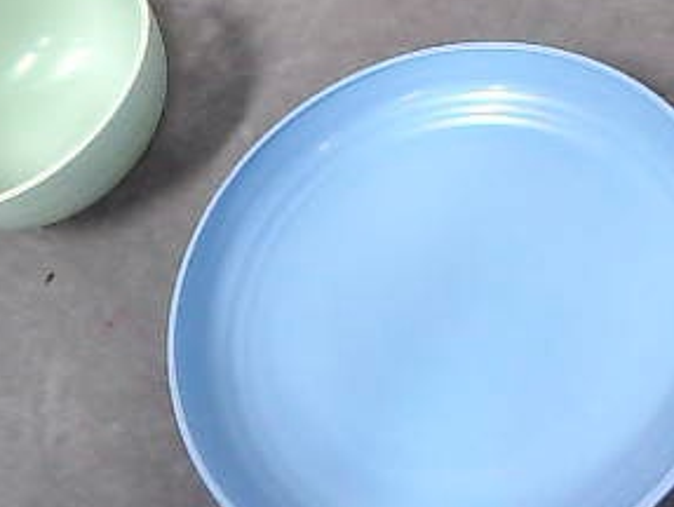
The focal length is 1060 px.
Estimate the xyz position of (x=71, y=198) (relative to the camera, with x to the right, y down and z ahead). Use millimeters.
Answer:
(-108, -22, 431)

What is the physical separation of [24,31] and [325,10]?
0.160 metres

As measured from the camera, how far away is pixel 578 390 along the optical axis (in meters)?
0.347

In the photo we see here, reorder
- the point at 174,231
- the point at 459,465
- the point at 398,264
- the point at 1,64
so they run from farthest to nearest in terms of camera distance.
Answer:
the point at 1,64 → the point at 174,231 → the point at 398,264 → the point at 459,465

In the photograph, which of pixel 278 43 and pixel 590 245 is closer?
pixel 590 245

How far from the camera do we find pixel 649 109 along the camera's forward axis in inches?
14.17

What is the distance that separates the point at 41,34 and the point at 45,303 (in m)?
0.153

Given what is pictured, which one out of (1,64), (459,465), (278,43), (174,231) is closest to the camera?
(459,465)

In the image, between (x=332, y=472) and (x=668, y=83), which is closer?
(x=332, y=472)

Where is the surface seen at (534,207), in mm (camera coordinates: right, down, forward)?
(71, -17, 381)

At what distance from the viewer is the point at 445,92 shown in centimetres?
40.7

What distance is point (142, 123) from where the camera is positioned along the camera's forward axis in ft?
1.439

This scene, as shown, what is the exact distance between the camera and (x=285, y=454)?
1.209 feet

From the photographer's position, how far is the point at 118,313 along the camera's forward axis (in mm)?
434

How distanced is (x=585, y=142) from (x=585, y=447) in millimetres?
109

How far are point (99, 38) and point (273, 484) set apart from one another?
9.84 inches

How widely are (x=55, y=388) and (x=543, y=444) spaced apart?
0.195 meters

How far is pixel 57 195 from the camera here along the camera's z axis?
42.4cm

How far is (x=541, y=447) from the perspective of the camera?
1.127 feet

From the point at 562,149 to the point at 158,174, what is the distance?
0.583ft

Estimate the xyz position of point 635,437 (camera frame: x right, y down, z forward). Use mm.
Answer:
(90, 55, 333)

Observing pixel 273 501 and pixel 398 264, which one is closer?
pixel 273 501

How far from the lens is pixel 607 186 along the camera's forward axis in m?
0.373
